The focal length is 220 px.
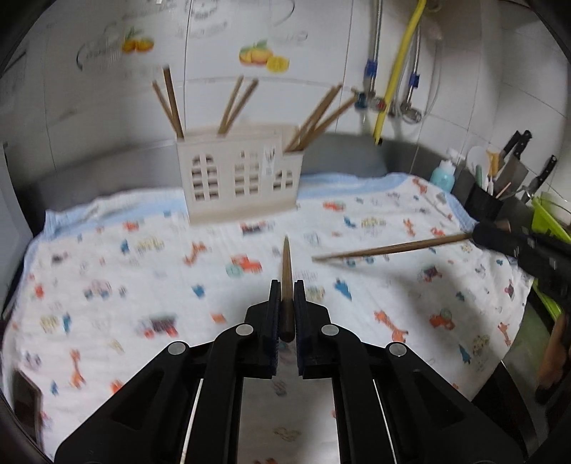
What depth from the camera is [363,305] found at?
0.797 feet

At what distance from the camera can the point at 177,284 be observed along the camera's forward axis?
0.240 metres

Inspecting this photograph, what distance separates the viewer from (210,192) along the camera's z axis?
305 millimetres

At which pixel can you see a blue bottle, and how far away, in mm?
[442, 176], 448 mm

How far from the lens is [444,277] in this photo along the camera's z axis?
0.285m

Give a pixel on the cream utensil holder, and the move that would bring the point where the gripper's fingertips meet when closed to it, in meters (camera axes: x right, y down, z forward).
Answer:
[239, 176], offset (-0.069, -0.113, 0.174)

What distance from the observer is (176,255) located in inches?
10.89

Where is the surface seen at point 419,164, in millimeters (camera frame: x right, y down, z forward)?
(403, -205, 564)

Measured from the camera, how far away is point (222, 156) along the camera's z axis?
275mm

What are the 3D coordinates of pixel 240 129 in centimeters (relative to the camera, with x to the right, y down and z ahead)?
(-7.5, -16.1, 31.7)

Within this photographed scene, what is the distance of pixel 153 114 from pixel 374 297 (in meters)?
0.466

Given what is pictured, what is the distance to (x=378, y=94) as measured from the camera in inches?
17.09

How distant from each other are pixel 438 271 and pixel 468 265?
98 mm

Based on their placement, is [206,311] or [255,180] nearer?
[206,311]

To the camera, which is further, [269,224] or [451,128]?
[451,128]

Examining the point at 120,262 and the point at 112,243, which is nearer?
the point at 120,262

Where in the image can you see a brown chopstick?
(286, 263)

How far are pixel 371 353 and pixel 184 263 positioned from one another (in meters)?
0.261

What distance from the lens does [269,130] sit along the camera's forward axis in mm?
336

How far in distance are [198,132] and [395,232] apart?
0.372 m
